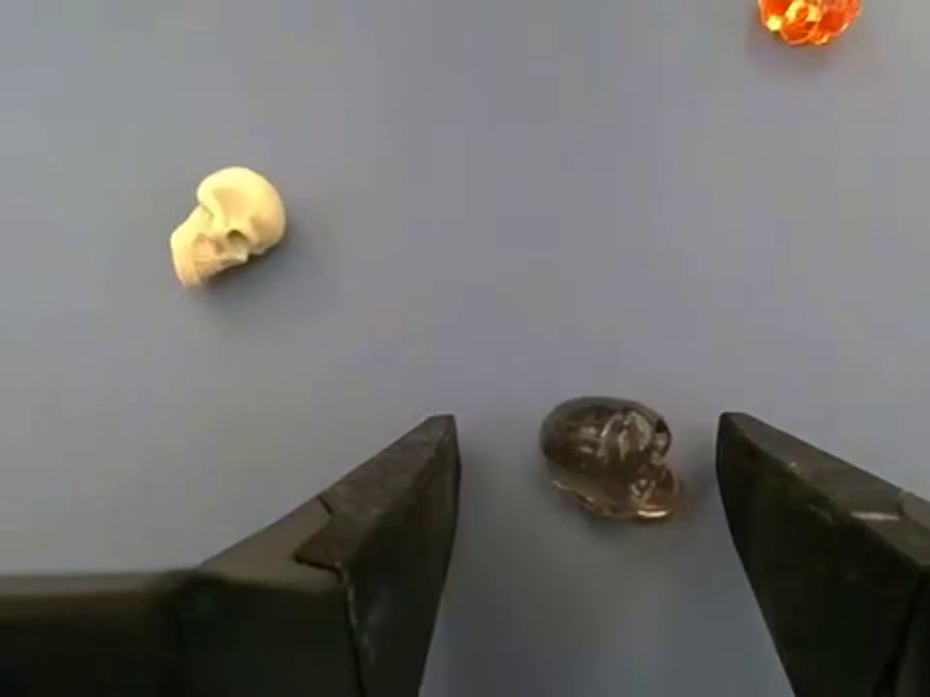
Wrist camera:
side shift to align with the beige skull near column 231, row 229: Left by 6.4 cm.
remaining TCP advance to the beige skull near column 231, row 229: 2.0 cm.
Wrist image vertical direction from the gripper's centerline for the beige skull near column 231, row 229: Up.
